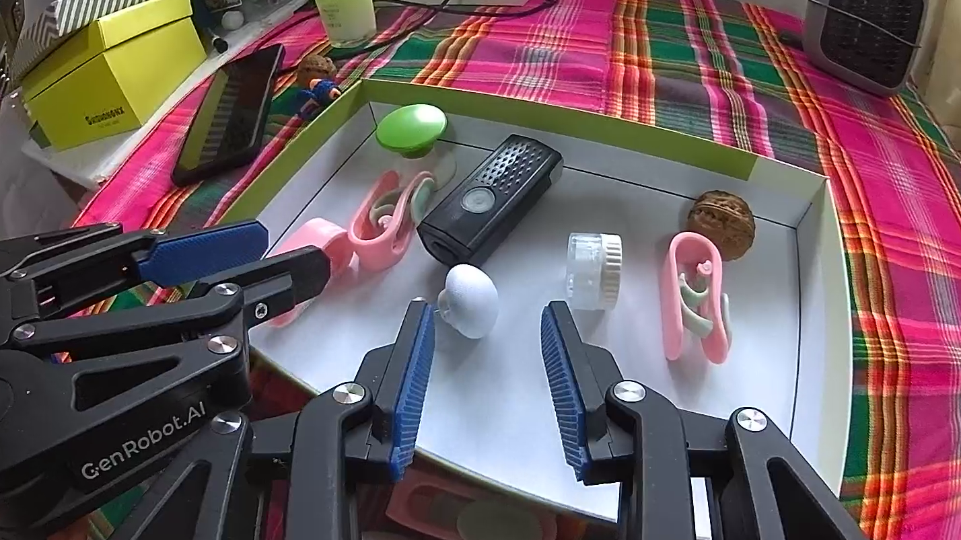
Query: how far away is the white round toy @ x=470, y=298 from the camera in this shot
Result: 13 cm.
Query: How far should the jaws open to grab the white round toy @ x=470, y=298?
Result: 2 cm.
Query: Using depth, how far is the white round toy @ x=470, y=298 from the pink clip @ x=690, y=282?
Result: 8 cm.
